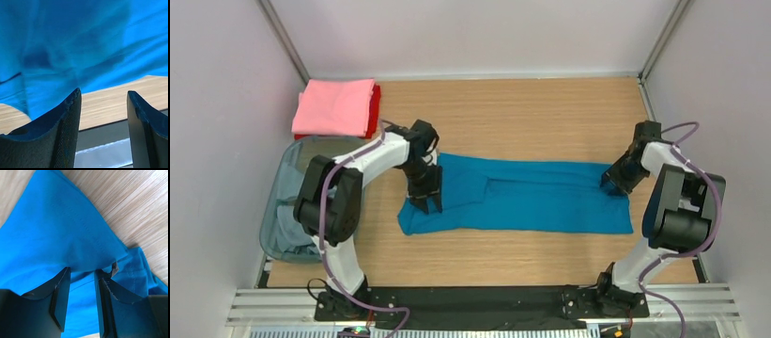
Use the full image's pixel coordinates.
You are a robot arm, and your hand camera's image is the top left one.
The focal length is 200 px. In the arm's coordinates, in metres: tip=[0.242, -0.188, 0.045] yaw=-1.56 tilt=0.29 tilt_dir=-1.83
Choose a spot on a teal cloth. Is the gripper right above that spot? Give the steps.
Teal cloth: pixel (125, 10)
Spot straight below the gripper: (98, 69)
Offset right in the picture: about 0.019 m
Offset up in the picture: about 0.055 m
Picture right, in the arm's axes = (cos(yaw), sin(yaw)) = (cos(-1.56), sin(-1.56)) = (0.011, -1.000)
Picture up, in the arm's axes = (-sin(yaw), cos(yaw)) = (1.000, 0.011)
Move = offset right * picture right + offset up * picture up = 0.019 * (0.011, -1.000) + 0.055 * (1.000, 0.011) = (0.055, -0.018) m
New position = tip + move = (0.242, -0.188) + (0.055, -0.018) = (0.297, -0.206) m
Length of the move = sqrt(0.055^2 + (-0.018)^2) = 0.058 m
Lined up (within 0.02 m)? 0.058 >= 0.02, so no
